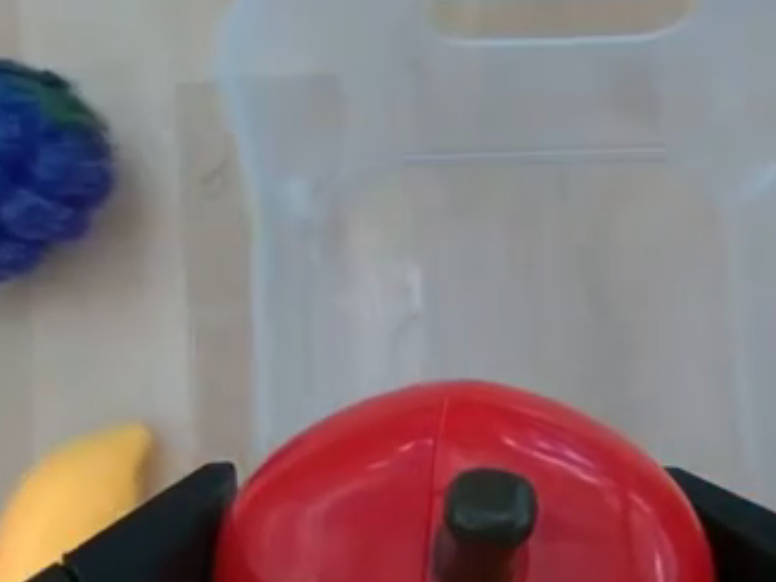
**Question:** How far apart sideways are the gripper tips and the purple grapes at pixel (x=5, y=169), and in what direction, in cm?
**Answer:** left 10.2 cm

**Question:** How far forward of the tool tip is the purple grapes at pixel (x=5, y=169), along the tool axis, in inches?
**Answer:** 3.6 in

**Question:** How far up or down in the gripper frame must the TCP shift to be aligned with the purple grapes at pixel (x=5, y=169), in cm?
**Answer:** up 3.9 cm

